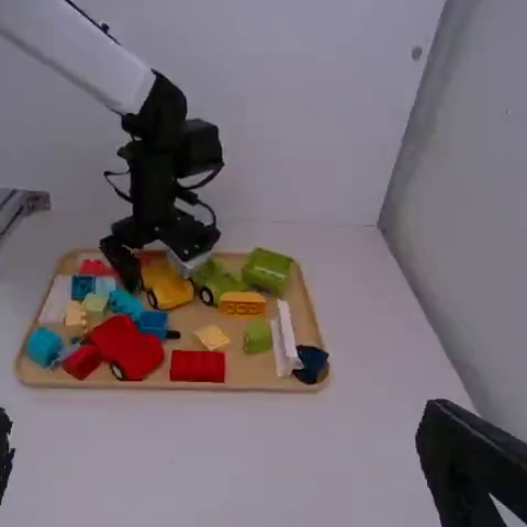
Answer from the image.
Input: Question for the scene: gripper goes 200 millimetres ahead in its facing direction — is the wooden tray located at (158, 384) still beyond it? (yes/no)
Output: yes
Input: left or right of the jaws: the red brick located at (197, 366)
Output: left
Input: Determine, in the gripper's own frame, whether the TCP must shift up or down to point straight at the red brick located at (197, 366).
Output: down
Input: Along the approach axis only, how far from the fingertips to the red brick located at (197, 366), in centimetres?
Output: 33.3 centimetres
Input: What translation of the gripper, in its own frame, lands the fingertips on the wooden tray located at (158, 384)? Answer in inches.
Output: 2.6 inches to the left, then 10.4 inches down, then 12.5 inches forward
